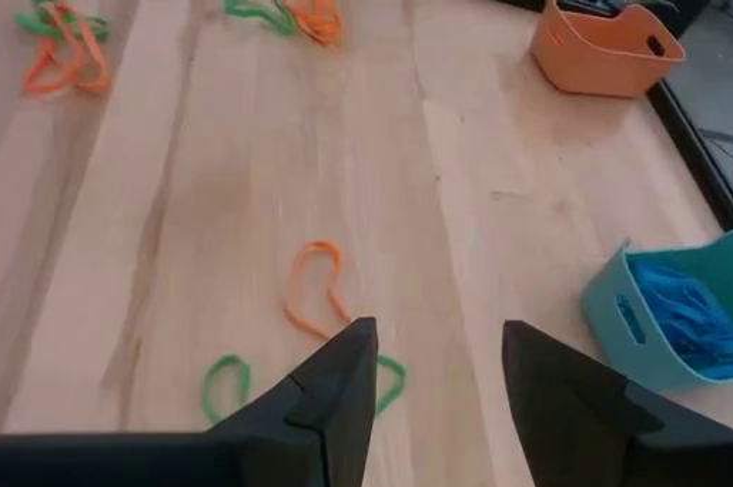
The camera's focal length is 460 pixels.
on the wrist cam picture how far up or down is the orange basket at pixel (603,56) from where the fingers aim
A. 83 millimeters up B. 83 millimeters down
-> A.
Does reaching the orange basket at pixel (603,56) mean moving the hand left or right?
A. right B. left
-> A.
